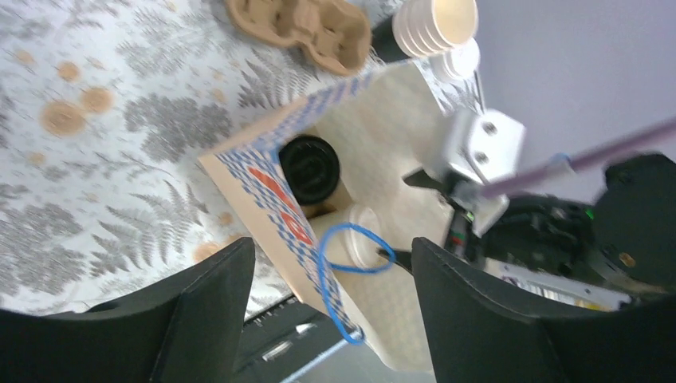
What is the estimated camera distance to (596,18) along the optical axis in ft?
1.986

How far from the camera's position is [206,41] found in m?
0.463

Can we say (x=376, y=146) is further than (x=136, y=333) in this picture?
Yes

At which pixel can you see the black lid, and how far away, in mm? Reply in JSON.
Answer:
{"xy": [307, 167], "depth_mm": 414}

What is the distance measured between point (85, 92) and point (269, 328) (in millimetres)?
404

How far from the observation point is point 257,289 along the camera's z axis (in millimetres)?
525

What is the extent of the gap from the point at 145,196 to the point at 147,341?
1.419 ft

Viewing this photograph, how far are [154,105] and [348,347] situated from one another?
50.1 centimetres

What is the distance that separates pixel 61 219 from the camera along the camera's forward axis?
1.298 feet

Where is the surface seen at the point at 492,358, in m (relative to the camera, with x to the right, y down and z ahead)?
(0.033, 0.035, 0.073)

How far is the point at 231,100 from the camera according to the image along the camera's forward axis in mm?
486

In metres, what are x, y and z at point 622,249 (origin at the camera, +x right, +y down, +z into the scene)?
(0.146, 0.028, 0.174)

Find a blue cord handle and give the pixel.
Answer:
(351,262)

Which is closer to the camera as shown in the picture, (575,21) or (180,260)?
(180,260)

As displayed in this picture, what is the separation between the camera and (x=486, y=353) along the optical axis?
0.076m

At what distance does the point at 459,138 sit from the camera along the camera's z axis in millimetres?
197

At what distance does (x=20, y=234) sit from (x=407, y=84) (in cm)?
44.8

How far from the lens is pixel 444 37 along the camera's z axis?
1.528 ft

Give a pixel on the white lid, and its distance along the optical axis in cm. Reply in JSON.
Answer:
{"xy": [362, 240], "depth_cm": 44.9}

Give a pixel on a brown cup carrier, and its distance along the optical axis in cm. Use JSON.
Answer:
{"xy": [299, 28], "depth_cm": 47.2}

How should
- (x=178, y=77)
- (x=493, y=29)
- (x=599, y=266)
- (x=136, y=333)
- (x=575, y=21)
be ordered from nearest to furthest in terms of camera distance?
(x=136, y=333) → (x=599, y=266) → (x=178, y=77) → (x=575, y=21) → (x=493, y=29)
